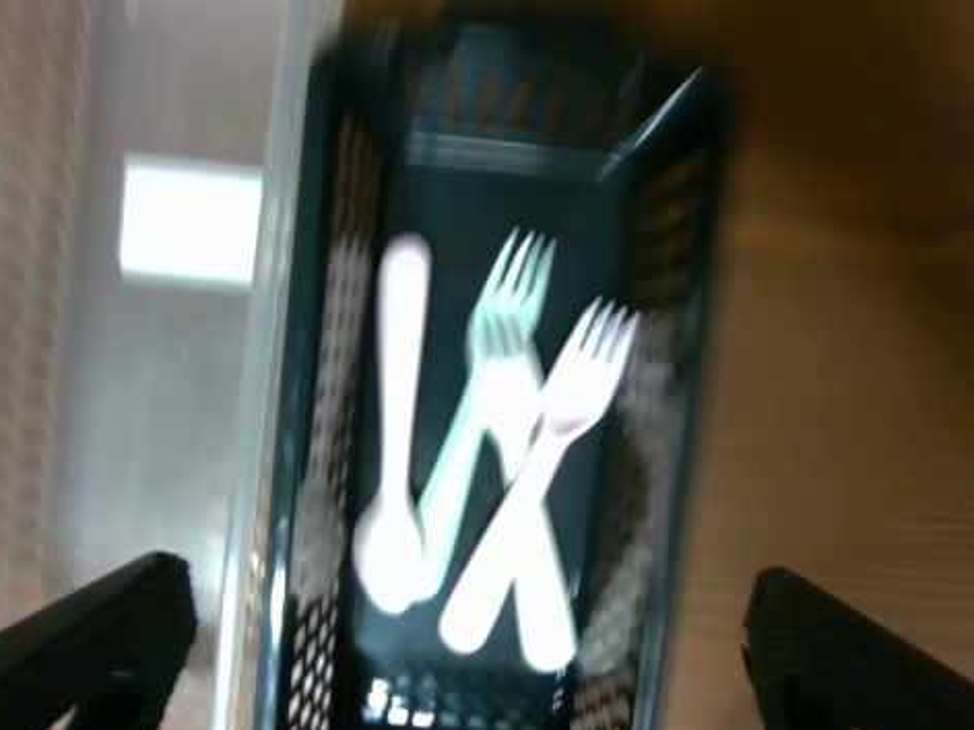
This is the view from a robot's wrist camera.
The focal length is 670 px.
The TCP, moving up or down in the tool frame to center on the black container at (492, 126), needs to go five centimetres up.
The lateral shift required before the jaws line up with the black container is one centimetre right.
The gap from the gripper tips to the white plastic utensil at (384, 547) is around twenty centimetres.
